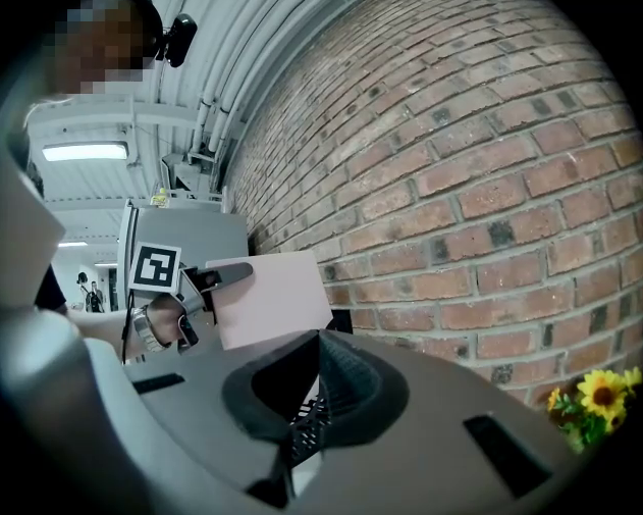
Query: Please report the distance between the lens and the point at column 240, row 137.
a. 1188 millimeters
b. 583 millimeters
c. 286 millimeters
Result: a.
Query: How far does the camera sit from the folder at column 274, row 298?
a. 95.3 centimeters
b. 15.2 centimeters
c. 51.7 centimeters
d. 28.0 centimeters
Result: d.
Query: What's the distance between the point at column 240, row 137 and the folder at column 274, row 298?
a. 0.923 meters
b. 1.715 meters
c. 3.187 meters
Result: b.
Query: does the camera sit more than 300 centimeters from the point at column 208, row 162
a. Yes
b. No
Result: b.
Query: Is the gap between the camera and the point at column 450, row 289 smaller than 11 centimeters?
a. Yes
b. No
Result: b.
